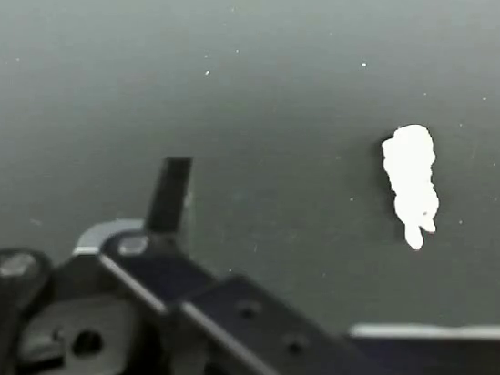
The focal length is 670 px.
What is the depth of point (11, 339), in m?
0.092
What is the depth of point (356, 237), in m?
0.563
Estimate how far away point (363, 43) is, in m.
0.511
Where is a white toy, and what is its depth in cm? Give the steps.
Location: (413, 180)
Endpoints: (407, 125), (415, 249)
Size in pixels = sqrt((415 - 407)**2 + (249 - 125)**2) = 124 px
Actual size ~ 10.1 cm
Distance from the camera = focal length * actual size / size in pixels = 670 * 10.1 / 124 = 54.6 cm
